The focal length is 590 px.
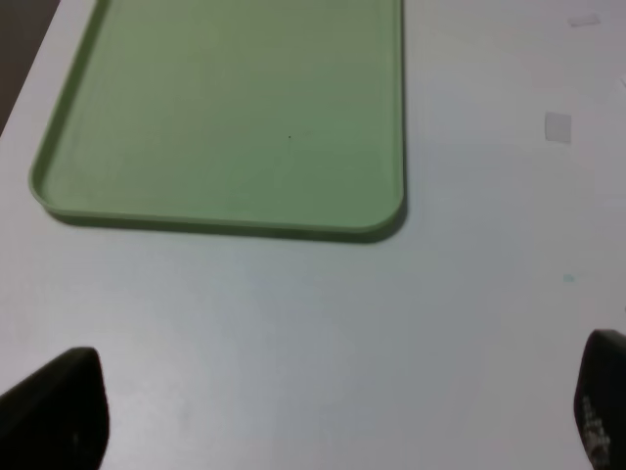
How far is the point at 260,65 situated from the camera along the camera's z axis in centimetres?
46.8

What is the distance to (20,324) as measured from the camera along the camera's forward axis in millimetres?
364

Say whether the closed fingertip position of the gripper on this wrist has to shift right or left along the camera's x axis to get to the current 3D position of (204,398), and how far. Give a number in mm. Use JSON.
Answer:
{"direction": "left", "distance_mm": 68}

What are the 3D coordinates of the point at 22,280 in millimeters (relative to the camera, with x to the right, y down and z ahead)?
(-187, 27, 380)

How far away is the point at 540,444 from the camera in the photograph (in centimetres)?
32.5

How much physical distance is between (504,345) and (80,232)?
0.281 m

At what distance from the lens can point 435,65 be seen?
0.473 metres

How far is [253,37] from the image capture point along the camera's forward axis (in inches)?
19.01

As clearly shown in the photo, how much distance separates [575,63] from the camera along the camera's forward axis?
18.54 inches

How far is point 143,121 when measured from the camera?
0.441 meters

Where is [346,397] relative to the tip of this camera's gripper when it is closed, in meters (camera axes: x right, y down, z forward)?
(0.013, 0.061, 0.215)

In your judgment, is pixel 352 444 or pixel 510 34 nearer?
pixel 352 444

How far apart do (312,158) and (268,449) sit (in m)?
0.200

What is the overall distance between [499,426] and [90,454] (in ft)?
0.873

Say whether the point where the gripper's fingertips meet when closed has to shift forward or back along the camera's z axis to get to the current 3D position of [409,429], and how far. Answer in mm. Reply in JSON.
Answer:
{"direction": "forward", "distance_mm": 206}

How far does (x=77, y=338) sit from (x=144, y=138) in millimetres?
152

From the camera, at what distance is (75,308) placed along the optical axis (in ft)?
1.213

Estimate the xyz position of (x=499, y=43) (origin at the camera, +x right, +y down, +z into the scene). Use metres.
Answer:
(0.147, -0.156, 0.483)

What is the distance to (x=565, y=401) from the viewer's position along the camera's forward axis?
337mm

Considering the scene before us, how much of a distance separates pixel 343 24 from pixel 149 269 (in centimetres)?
25.7

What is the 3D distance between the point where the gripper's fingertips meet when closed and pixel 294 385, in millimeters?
226

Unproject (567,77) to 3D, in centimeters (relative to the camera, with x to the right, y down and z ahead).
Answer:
(19.3, -12.3, 46.3)

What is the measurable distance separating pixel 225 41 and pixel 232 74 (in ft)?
0.123

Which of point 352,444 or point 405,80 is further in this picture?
point 405,80
